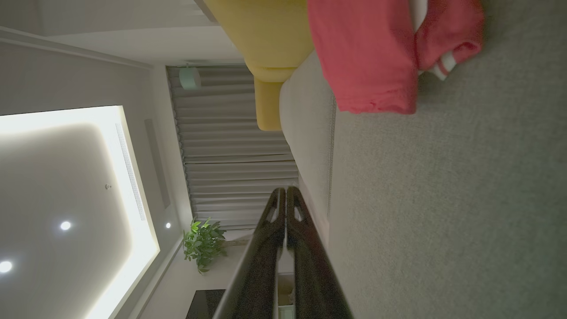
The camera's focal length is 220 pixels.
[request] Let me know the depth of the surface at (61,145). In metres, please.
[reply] 1.94 meters
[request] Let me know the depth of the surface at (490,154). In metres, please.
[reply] 0.11 meters
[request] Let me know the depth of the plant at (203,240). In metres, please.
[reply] 3.34 meters
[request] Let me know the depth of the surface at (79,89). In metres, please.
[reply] 2.06 meters
